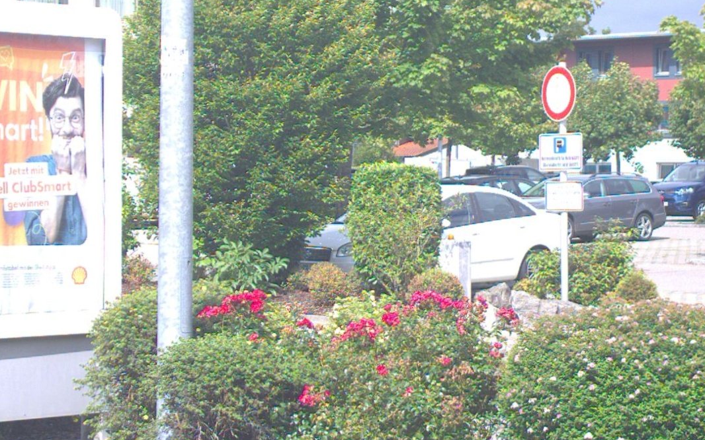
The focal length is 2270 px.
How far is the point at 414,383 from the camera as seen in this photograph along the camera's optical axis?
10973 mm

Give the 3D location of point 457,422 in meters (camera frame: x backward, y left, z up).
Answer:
(-10.57, -0.49, -0.94)

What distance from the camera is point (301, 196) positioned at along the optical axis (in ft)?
87.4

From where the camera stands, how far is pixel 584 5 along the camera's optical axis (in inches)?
1223

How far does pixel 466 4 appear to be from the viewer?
2953cm

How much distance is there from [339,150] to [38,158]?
13.2 metres

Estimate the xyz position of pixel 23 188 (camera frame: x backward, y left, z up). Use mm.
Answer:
(-13381, 1941, 184)

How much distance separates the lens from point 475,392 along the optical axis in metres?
10.8

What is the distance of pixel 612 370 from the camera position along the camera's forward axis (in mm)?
10279

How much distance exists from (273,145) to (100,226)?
1257 centimetres

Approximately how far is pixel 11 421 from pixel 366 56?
1426 cm

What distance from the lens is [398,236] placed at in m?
24.8

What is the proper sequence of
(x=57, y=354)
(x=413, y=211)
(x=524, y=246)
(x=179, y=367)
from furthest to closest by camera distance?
1. (x=524, y=246)
2. (x=413, y=211)
3. (x=57, y=354)
4. (x=179, y=367)

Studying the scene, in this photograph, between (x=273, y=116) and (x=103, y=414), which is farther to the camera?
(x=273, y=116)

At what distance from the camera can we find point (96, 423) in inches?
582

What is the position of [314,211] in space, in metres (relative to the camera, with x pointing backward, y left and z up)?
(-26.85, 0.45, 0.11)

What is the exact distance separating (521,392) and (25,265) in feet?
12.6

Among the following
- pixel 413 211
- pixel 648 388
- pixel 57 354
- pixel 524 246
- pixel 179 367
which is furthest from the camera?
pixel 524 246

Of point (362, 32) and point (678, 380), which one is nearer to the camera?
point (678, 380)

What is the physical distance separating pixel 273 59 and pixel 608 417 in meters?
16.6

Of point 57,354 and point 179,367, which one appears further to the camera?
point 57,354

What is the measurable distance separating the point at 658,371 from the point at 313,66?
16593 mm

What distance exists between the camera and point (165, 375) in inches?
465
